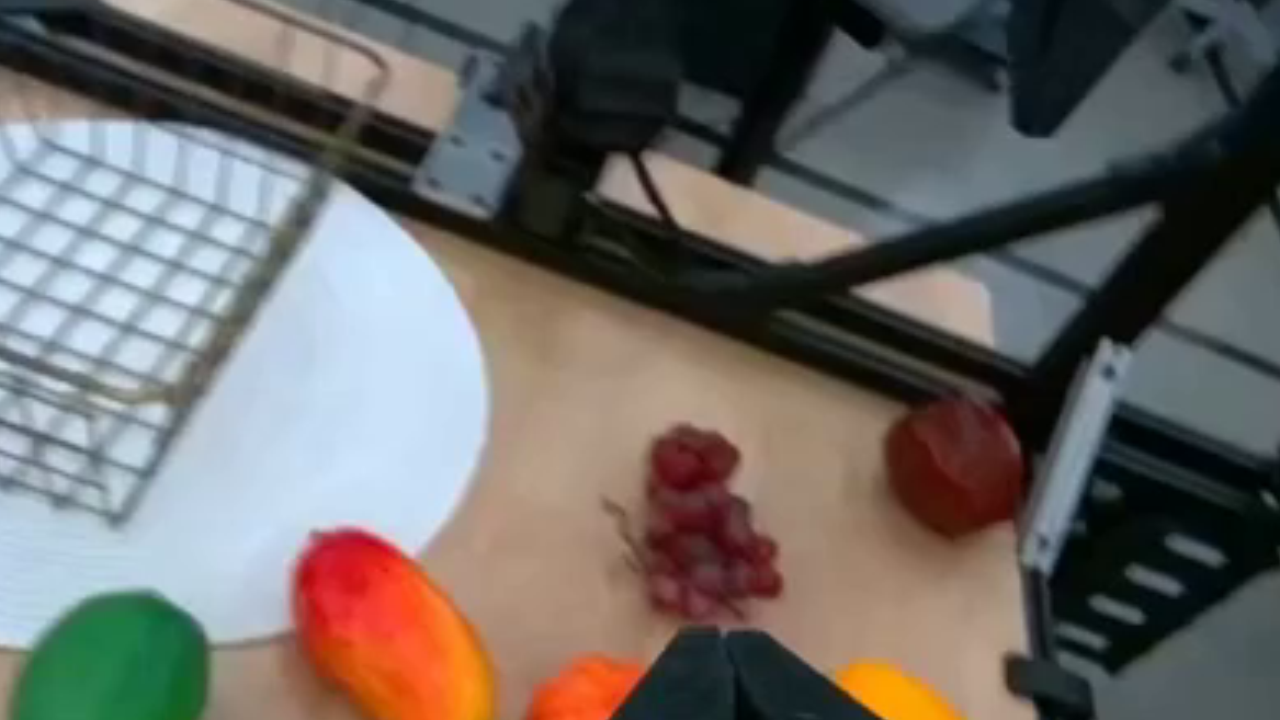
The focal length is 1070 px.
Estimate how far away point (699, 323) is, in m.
0.720
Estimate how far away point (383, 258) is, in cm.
65.2
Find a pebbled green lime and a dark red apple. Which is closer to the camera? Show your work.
Pebbled green lime: at (110, 692), depth ≈ 38.8 cm
Dark red apple: at (952, 452), depth ≈ 64.0 cm
Comparison: 38.8 < 64.0
Closer to the camera: pebbled green lime
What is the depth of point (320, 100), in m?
0.704
